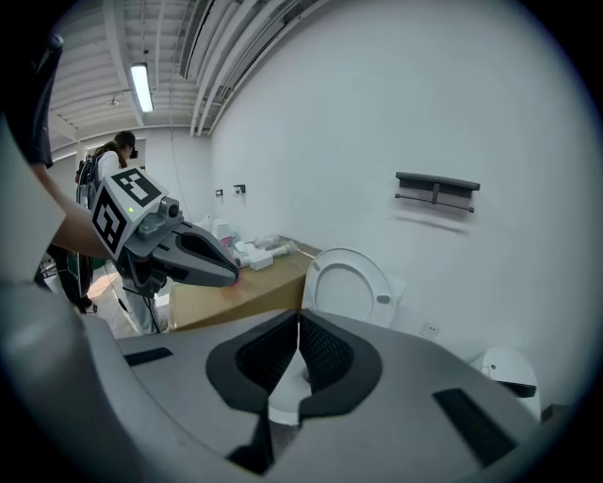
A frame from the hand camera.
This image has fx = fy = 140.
Operator: From where this photo was taken, how far away is the lid at x=350, y=286 (centimeters)? Tell me briefly.
Robot: The distance from the camera to the lid at x=350, y=286 is 47.5 cm.
Operator: For pixel x=326, y=279 and pixel x=221, y=153, whose distance to the camera is larger? Tell me briefly.
Robot: Of the pair pixel x=326, y=279 and pixel x=221, y=153, the one farther out is pixel x=221, y=153.
Operator: How far away from the viewer does pixel x=230, y=218 sit (centimeters)? Tell me briefly.
Robot: The camera is separated from pixel x=230, y=218 by 227.7 cm.
Operator: Which sits further from the lens, pixel x=241, y=241 or pixel x=276, y=218? Tell me briefly.
Robot: Of pixel x=276, y=218 and pixel x=241, y=241, the one farther from the camera is pixel x=241, y=241.
Operator: depth of pixel x=278, y=136
Answer in centimeters. Tell me briefly.
Robot: From the lens, pixel x=278, y=136 is about 100.0 cm away.
